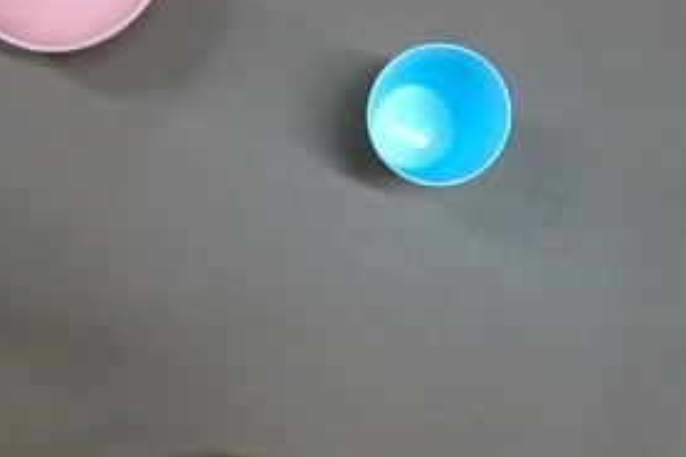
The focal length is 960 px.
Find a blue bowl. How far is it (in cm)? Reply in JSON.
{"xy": [438, 100], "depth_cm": 58.3}
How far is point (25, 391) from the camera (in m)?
0.602
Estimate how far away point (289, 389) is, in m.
0.598
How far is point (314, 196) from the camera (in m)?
0.592
